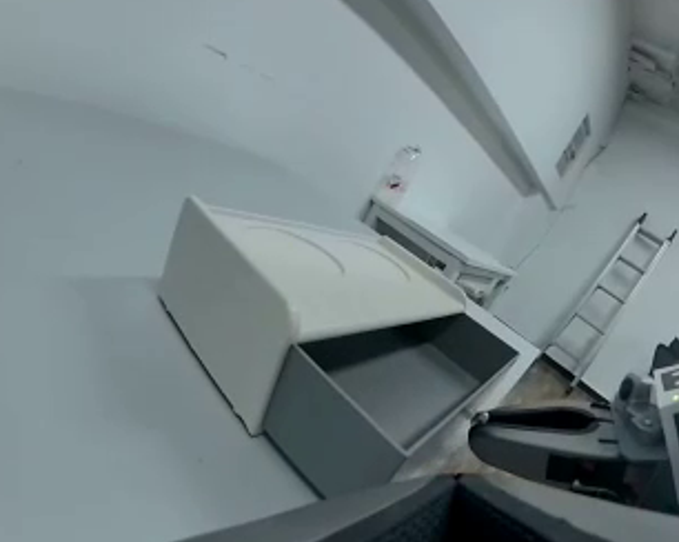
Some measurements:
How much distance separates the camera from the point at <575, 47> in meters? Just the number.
1.52

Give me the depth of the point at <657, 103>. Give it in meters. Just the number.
2.18

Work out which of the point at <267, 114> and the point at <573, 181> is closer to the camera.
point at <267, 114>

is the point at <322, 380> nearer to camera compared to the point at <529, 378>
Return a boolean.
true

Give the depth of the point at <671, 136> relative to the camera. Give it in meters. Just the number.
2.13

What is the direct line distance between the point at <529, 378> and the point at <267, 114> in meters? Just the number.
2.53

